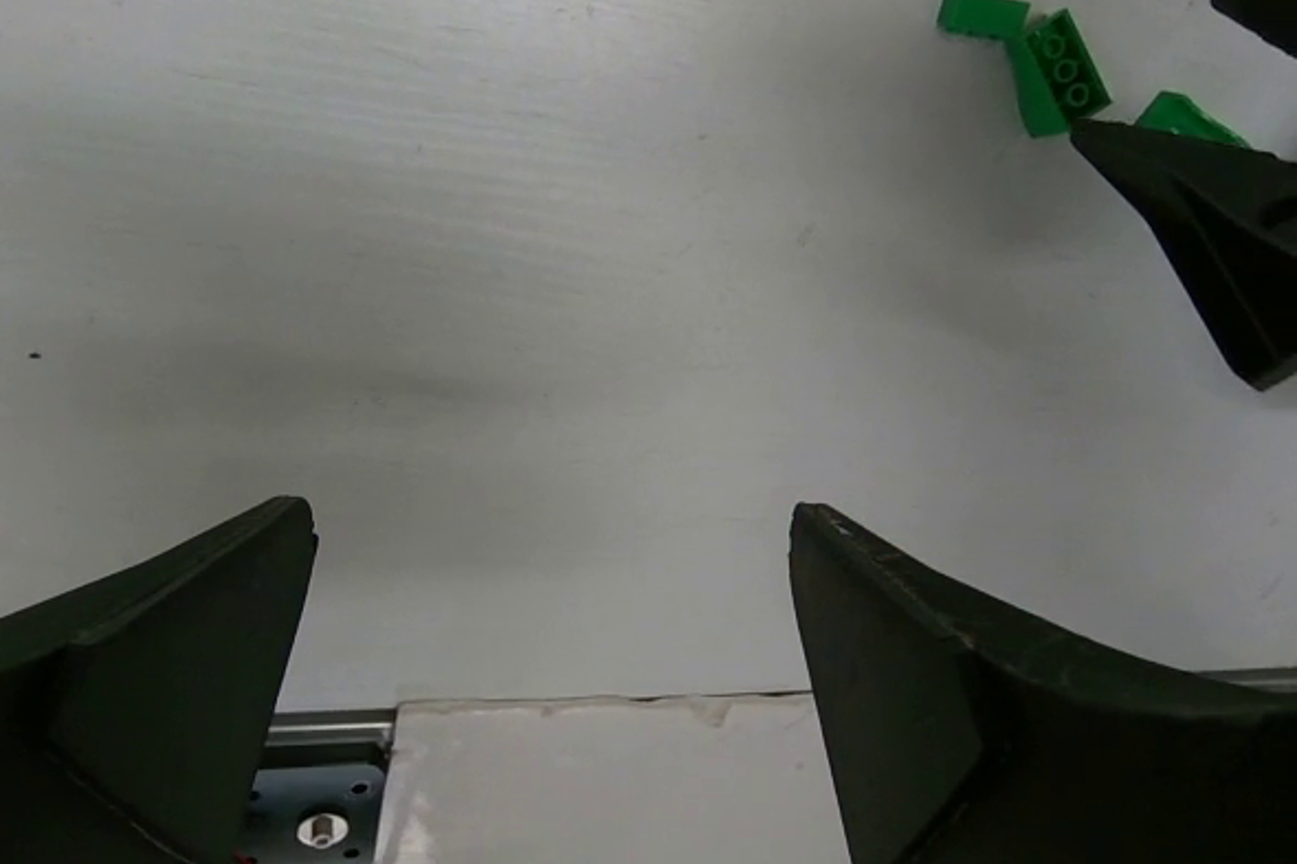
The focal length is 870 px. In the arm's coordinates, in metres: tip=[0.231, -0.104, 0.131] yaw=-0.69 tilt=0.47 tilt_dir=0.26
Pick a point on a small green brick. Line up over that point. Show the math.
Small green brick: pixel (972, 14)
Spot straight below the gripper: (444, 284)
Gap right in the picture: about 0.154 m
Gap up in the picture: about 0.070 m
Picture right, in the arm's axes = (cos(yaw), sin(yaw)) = (cos(-0.69), sin(-0.69)) = (0.771, -0.637)
Picture up, in the arm's axes = (-sin(yaw), cos(yaw)) = (0.637, 0.771)
Move = gap right * picture right + gap up * picture up = 0.154 * (0.771, -0.637) + 0.070 * (0.637, 0.771) = (0.163, -0.044) m
Goal = tip + move = (0.231, -0.104) + (0.163, -0.044) = (0.394, -0.148) m
Length of the move = sqrt(0.163^2 + (-0.044)^2) = 0.169 m
Lined up to begin with (within 0.02 m)? 0.169 >= 0.02, so no
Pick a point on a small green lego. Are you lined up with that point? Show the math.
Small green lego: pixel (1177, 113)
Spot straight below the gripper: (444, 284)
Gap right in the picture: about 0.239 m
Gap up in the picture: about 0.040 m
Picture right, in the arm's axes = (cos(yaw), sin(yaw)) = (cos(-0.69), sin(-0.69)) = (0.771, -0.637)
Picture up, in the arm's axes = (-sin(yaw), cos(yaw)) = (0.637, 0.771)
Move = gap right * picture right + gap up * picture up = 0.239 * (0.771, -0.637) + 0.040 * (0.637, 0.771) = (0.210, -0.121) m
Goal = tip + move = (0.231, -0.104) + (0.210, -0.121) = (0.441, -0.225) m
Length of the move = sqrt(0.210^2 + (-0.121)^2) = 0.242 m
Lined up (within 0.02 m)? 0.242 >= 0.02, so no
